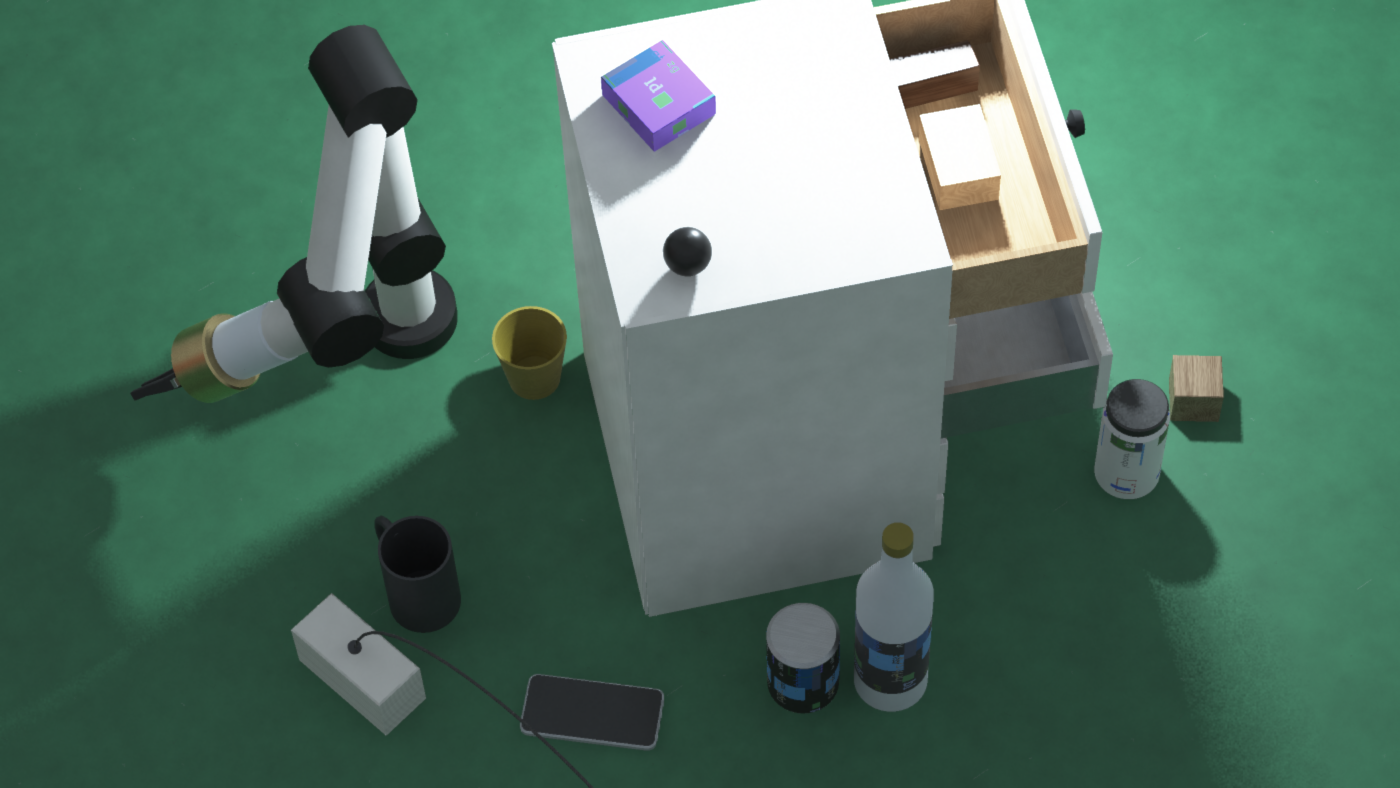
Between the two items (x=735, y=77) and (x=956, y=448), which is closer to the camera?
(x=735, y=77)

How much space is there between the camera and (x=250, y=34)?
394.1cm

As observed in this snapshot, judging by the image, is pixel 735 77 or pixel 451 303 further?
pixel 451 303

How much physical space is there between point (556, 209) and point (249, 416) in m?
0.422

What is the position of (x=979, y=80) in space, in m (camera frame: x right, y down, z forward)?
(0.275, -0.308, 3.322)

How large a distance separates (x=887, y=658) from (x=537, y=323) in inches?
22.60

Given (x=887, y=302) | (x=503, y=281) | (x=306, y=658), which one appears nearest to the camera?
(x=887, y=302)

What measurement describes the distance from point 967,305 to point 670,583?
50.1cm

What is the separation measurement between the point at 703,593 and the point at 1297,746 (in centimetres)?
62.6

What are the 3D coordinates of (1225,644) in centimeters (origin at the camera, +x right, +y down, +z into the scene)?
(54.3, 25.9, 349.4)

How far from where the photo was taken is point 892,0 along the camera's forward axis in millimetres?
3943

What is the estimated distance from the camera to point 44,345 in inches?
146.55

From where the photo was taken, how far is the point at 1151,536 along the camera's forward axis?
3563 mm

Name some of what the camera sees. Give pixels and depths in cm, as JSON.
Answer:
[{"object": "cup", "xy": [531, 350], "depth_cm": 368.6}, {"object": "jar", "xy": [1132, 439], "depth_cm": 348.0}]

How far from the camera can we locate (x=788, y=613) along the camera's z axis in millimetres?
3401

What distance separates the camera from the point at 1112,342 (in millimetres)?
3690

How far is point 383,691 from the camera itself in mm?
3410

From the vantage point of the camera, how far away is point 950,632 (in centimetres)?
350.9
